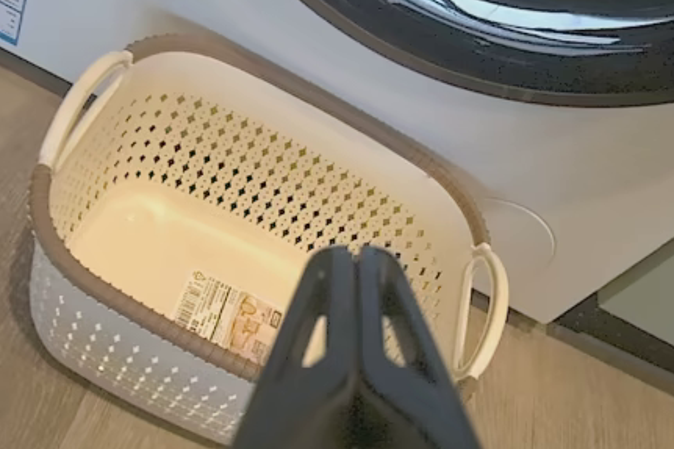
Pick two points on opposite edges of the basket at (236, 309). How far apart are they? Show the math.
Actual span: about 24.9 cm
Edges: (178, 426), (340, 102)
Span in pixels = sqrt((340 - 178)^2 + (426 - 102)^2) = 362 px
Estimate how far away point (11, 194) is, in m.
0.561
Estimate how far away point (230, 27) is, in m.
0.542
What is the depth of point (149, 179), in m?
0.604
